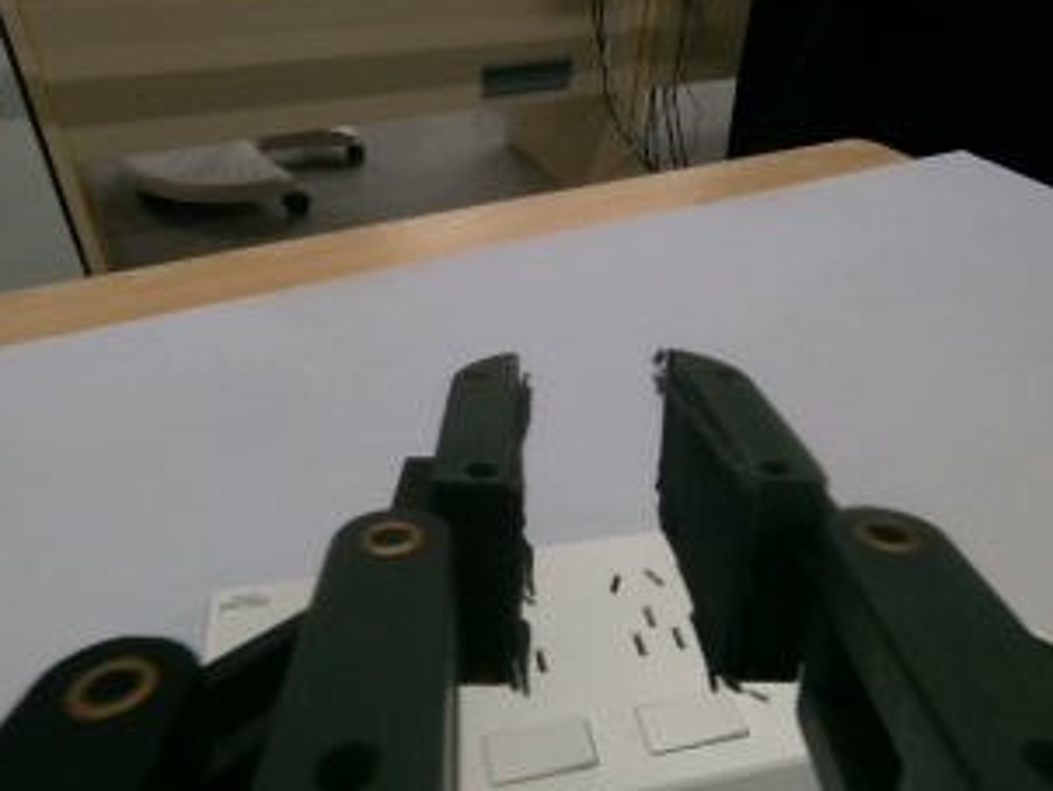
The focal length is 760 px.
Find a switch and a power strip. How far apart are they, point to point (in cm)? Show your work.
Switch: at (688, 723), depth: about 21.2 cm
Power strip: at (622, 723), depth: about 21.1 cm
Difference across the image: about 1.9 cm
Depth difference = 21.2 - 21.1 = 0.1 cm
Distance = sqrt(difference across the image^2 + depth difference^2) = sqrt(1.9^2 + 0.1^2) = 1.9 cm
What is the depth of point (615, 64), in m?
1.62
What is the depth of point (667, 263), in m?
0.47
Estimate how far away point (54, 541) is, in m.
0.28
